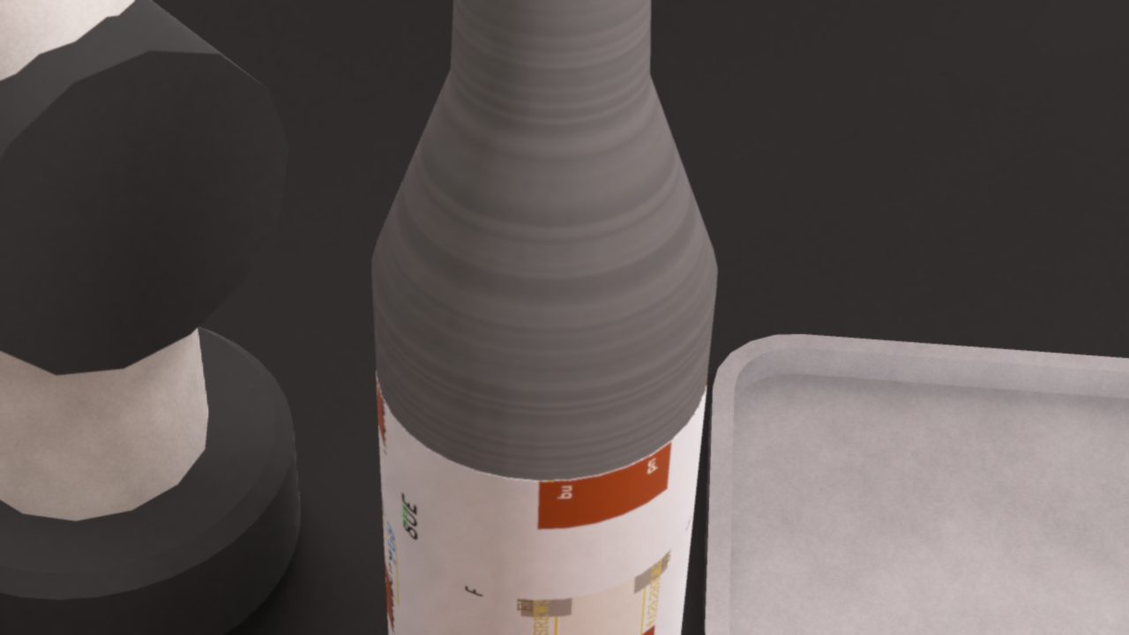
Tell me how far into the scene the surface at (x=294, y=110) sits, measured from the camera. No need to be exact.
Maybe 607 millimetres.

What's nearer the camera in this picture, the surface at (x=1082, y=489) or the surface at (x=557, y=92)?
That's the surface at (x=557, y=92).

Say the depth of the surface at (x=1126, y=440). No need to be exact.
I'd say 502 millimetres.

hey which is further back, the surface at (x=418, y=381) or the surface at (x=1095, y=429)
the surface at (x=1095, y=429)

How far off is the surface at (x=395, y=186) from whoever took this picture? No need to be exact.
It's roughly 579 millimetres from the lens.

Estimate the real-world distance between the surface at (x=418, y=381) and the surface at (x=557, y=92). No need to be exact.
~60 millimetres

